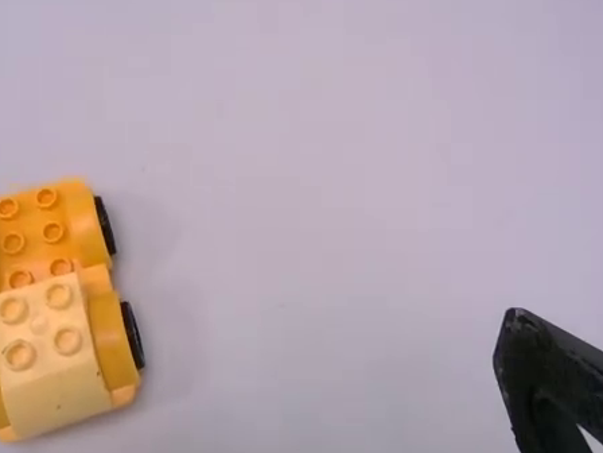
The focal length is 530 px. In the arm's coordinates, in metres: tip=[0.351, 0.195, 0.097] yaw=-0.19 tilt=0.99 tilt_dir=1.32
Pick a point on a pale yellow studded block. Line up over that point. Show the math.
Pale yellow studded block: pixel (46, 349)
Spot straight below the gripper: (212, 406)
Error right in the picture: about -0.059 m
Error up in the picture: about 0.013 m
Picture right, in the arm's axes = (cos(yaw), sin(yaw)) = (cos(-0.19), sin(-0.19)) = (0.982, -0.189)
Picture up, in the arm's axes = (-sin(yaw), cos(yaw)) = (0.189, 0.982)
Move = error right * picture right + error up * picture up = -0.059 * (0.982, -0.189) + 0.013 * (0.189, 0.982) = (-0.055, 0.024) m
Target = tip + move = (0.351, 0.195) + (-0.055, 0.024) = (0.296, 0.219) m
Distance to move = sqrt((-0.055)^2 + 0.024^2) = 0.060 m
Lined up before moving (within 0.02 m)? 0.060 >= 0.02, so no
